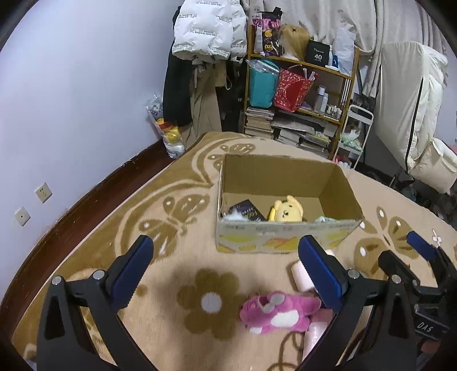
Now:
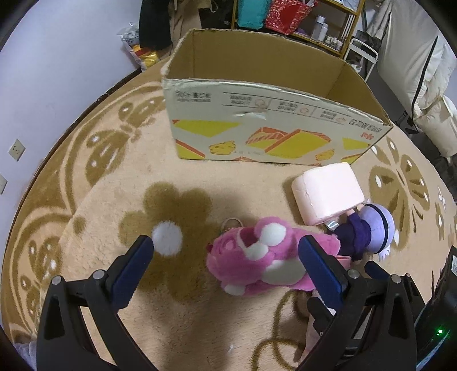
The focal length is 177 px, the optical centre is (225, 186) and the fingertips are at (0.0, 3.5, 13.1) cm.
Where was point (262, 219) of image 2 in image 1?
[272, 292]
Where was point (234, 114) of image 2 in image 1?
[257, 234]
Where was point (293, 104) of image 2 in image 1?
[291, 227]
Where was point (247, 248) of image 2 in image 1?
[263, 306]
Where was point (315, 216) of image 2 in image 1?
[306, 286]
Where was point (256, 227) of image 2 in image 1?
[268, 296]
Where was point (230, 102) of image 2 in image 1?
[255, 229]
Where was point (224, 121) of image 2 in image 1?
[250, 236]
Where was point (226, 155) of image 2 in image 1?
[249, 251]
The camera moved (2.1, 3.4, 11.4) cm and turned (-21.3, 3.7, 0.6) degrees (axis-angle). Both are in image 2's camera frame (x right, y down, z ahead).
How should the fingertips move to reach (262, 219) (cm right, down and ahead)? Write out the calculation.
Same point in image 1: (272, 292)
Lens distortion: too large to triangulate
Depth ≈ 12.4 cm
Right of the camera = (x - centre x) × depth / focal length = (262 - 225) × 12.4 / 177 = 2.6 cm
Down from the camera = (y - centre y) × depth / focal length = (219 - 186) × 12.4 / 177 = 2.3 cm
From the fingertips = (right, down, depth) - fingertips = (2.6, 2.3, 12.4) - (0.0, 3.5, 13.1) = (2.6, -1.2, -0.7) cm
Is that point where the fingertips would close? maybe
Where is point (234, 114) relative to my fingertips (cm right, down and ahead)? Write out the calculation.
Same point in image 1: (257, 234)
Lens distortion: too large to triangulate
Depth ≈ 13.5 cm
Right of the camera ≈ 0.7 cm
Down from the camera ≈ -5.8 cm
From the fingertips = (right, down, depth) - fingertips = (0.7, -5.8, 13.5) - (0.0, 3.5, 13.1) = (0.7, -9.3, 0.4) cm
Is that point where the fingertips would close? no
